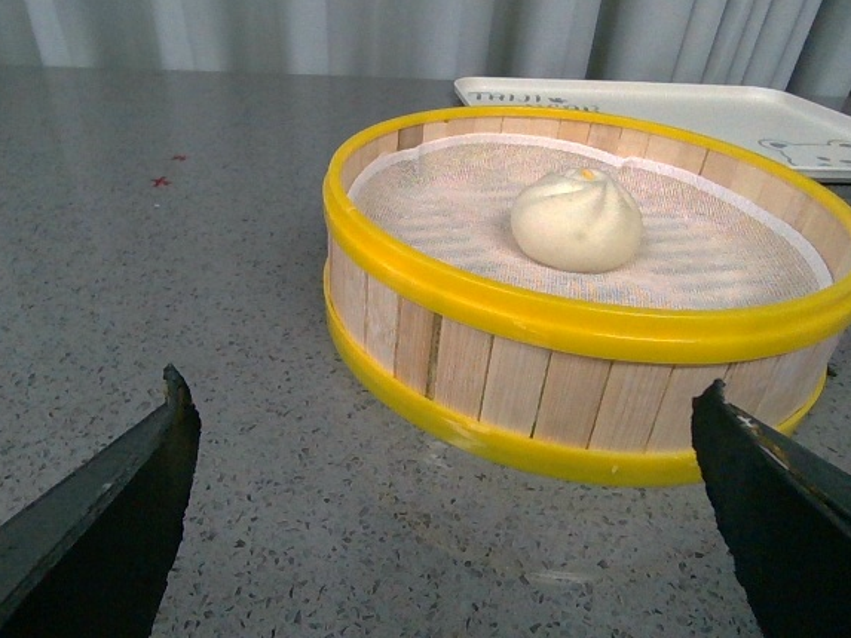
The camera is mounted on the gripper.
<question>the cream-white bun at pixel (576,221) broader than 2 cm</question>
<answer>Yep</answer>
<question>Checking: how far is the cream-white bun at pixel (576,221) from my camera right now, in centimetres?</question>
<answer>It's 25.0 cm away.</answer>
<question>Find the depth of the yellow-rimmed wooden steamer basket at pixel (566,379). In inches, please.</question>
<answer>Somewhere near 7.0 in.</answer>
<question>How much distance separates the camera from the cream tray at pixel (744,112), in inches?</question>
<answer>About 24.9 in.</answer>
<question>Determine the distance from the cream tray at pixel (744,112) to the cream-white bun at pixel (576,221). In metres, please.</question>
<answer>About 0.514 m apart.</answer>
